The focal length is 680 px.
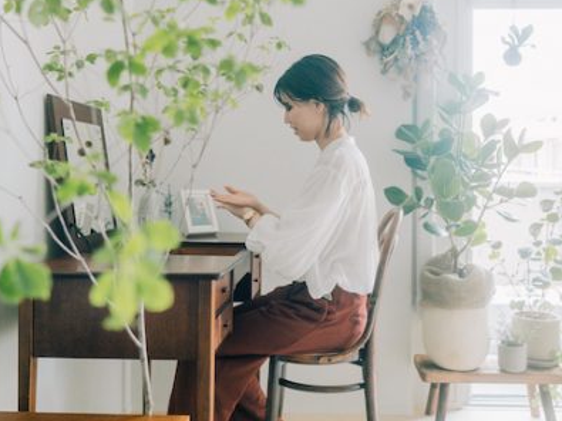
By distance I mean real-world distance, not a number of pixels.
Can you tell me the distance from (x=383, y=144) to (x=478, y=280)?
712 millimetres

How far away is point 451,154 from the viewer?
2.69 metres

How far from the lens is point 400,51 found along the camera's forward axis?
2.79 metres

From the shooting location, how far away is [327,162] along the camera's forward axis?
2.03 meters

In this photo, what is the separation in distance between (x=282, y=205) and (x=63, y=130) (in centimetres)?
116

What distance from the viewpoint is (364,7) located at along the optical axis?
2889mm

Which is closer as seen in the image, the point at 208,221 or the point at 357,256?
the point at 357,256

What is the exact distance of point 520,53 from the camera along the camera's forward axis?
9.77 ft

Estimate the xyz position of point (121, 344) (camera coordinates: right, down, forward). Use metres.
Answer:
(-0.39, 0.33, 1.73)

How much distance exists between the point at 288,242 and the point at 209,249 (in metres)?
0.58

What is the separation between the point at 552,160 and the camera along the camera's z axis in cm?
312

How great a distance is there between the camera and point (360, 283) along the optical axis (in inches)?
81.8

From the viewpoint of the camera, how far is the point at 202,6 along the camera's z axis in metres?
2.91

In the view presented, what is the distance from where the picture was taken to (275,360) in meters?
2.11

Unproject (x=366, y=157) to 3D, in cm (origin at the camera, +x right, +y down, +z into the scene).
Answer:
(37, -23, 293)

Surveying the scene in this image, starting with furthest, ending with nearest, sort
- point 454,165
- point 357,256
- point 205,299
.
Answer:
point 454,165 > point 357,256 > point 205,299

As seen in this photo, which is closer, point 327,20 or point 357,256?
point 357,256

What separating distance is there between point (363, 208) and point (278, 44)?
0.55 meters

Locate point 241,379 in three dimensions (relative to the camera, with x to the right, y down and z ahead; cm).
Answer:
(-12, 51, 207)

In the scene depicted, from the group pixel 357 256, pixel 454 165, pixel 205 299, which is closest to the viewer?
pixel 205 299

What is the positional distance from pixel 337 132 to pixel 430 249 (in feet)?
3.35

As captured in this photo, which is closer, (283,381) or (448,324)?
(283,381)

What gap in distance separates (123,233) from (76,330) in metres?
0.98
